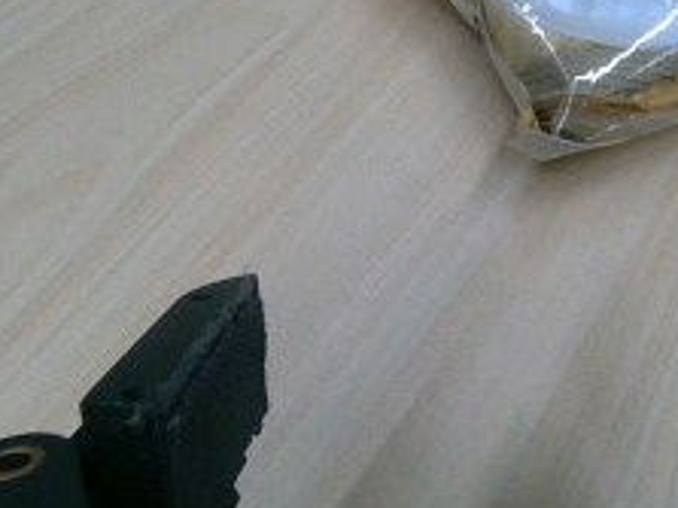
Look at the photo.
Do you think the surface at (229,409) or the surface at (646,19) is closer to the camera? the surface at (229,409)
Say how far the surface at (53,147) is from the surface at (229,409). (in inches) about 5.3 inches
What depth does the camera see the surface at (65,308) at in inches? about 6.4 inches
What's the z-distance of the surface at (539,168) from the camera in inches? about 6.7 inches
The surface at (110,305) or the surface at (53,147): which one is nearer the camera? the surface at (110,305)
Estimate the distance between the camera and the surface at (114,174). (in inches) about 7.2 inches
I want to know how far the surface at (65,308) is from the surface at (114,174). (in inches) about 1.6 inches
